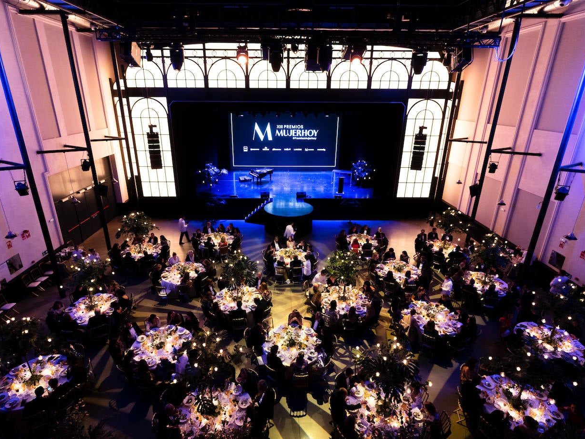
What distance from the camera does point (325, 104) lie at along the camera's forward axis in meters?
16.0

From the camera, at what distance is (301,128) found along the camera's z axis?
20.5 meters

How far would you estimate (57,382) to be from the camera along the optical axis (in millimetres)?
6068

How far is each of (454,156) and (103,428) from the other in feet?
57.9

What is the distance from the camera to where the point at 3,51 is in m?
9.34

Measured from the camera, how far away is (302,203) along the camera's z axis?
16403mm

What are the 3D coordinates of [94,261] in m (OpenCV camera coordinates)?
(-5.72, 1.22, 9.03)

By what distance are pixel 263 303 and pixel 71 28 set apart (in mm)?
13417

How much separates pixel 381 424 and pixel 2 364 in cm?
711

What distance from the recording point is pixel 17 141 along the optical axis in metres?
9.67

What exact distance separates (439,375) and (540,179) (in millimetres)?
8317

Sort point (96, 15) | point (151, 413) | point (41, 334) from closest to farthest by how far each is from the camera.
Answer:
point (151, 413)
point (41, 334)
point (96, 15)

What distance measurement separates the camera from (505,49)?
13.4m

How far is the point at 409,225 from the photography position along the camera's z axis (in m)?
16.7

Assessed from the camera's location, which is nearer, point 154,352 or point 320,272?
point 154,352

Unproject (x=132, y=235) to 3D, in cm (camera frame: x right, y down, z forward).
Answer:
(-620, 60, 1216)

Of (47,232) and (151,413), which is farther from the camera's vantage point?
(47,232)

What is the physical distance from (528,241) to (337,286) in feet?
26.3

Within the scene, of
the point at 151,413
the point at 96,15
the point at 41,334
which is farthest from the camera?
the point at 96,15

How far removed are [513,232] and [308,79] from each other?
37.0ft

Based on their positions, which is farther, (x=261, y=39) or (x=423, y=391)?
(x=261, y=39)

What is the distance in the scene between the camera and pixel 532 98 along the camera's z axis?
39.3 feet

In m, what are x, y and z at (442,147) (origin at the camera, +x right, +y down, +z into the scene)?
(7.88, -3.79, 17.11)
